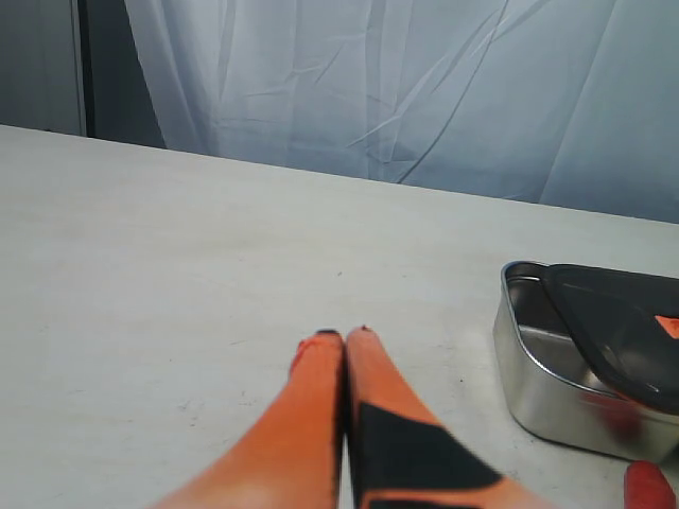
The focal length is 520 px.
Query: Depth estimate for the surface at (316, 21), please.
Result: 68.5 cm.
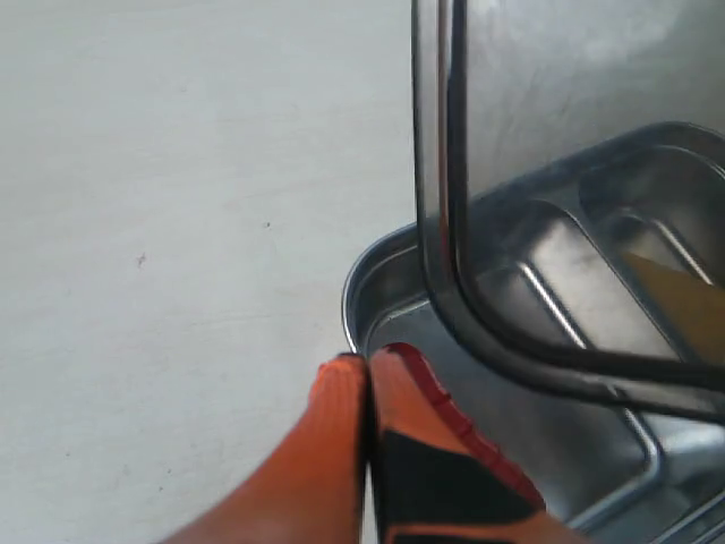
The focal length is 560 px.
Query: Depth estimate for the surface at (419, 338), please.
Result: 27.6 cm.
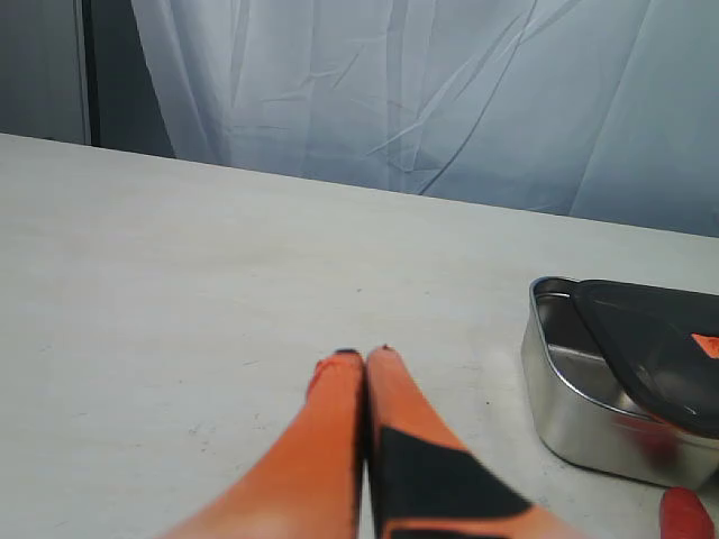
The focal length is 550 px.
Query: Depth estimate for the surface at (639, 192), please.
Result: 81.0 cm.
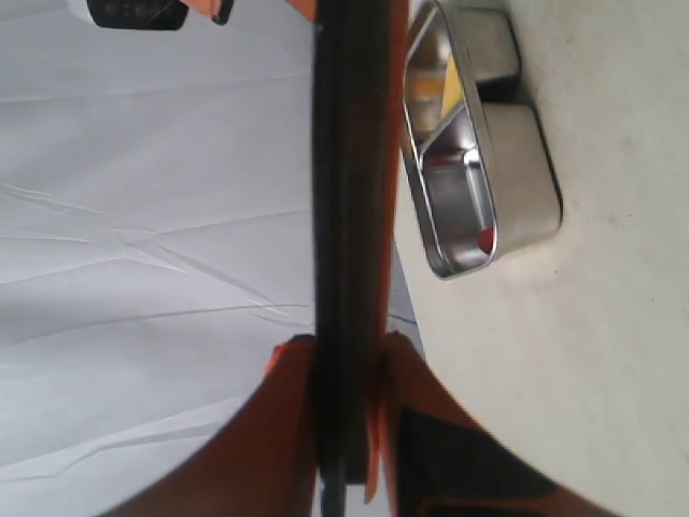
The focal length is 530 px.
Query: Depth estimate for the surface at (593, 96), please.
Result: 35.5 cm.
